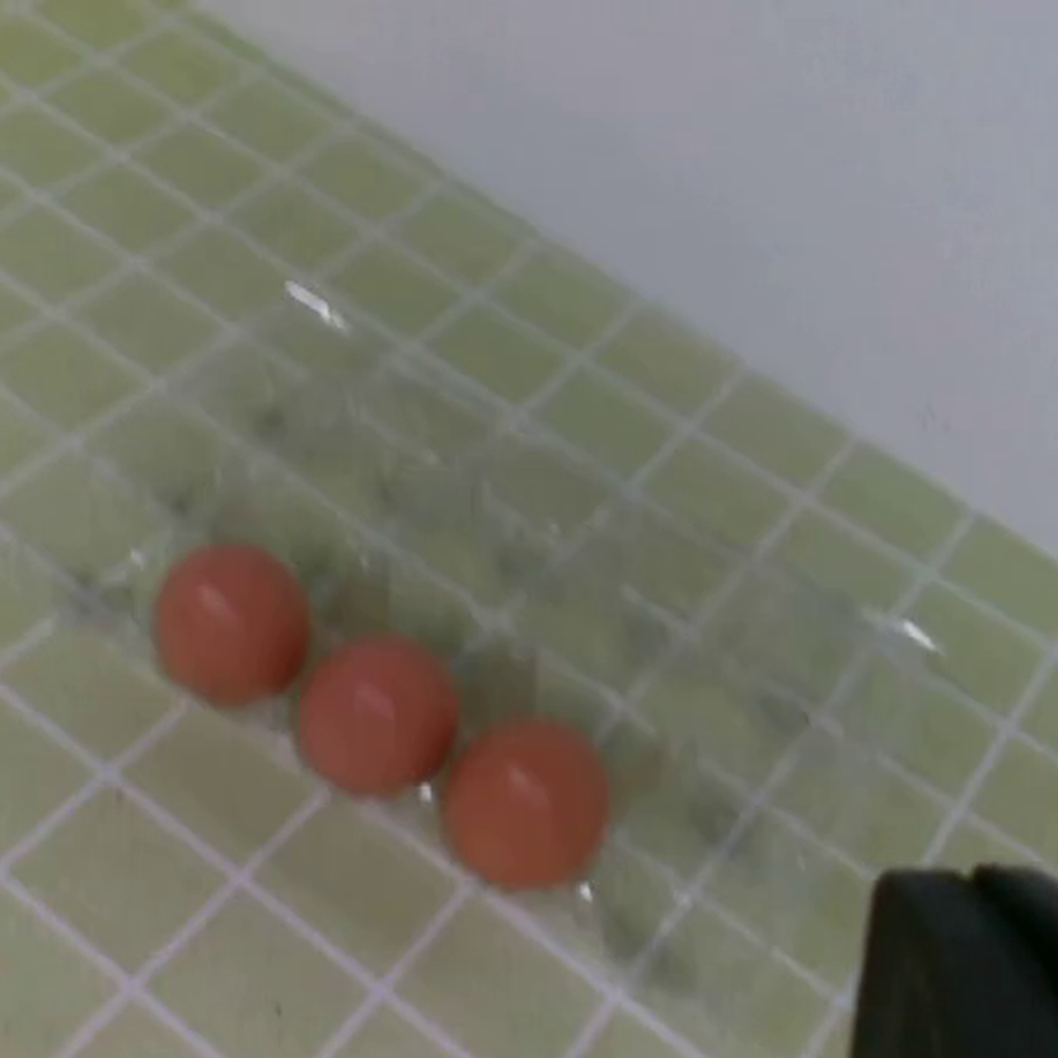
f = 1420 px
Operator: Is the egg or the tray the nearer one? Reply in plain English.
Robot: The egg is nearer.
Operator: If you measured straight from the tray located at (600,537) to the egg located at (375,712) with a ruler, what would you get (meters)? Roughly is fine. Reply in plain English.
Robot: I'd say 0.15 m.
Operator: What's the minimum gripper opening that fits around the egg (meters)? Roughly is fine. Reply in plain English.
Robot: That'd be about 0.04 m.
